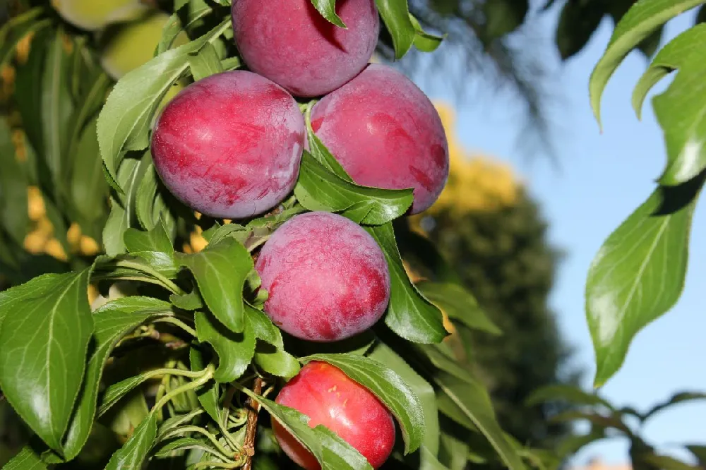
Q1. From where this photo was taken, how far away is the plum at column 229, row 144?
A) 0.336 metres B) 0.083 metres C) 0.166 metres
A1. A

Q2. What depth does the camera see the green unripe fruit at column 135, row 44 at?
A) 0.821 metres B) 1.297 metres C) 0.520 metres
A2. C

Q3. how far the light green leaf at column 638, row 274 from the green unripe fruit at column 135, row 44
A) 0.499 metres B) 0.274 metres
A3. B

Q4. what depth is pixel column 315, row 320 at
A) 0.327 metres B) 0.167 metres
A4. A

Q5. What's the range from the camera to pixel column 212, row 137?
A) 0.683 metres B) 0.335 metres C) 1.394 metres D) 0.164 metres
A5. B

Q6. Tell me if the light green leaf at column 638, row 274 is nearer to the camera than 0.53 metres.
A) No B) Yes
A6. B

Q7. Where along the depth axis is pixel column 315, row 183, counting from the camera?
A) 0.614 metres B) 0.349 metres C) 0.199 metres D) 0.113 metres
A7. B

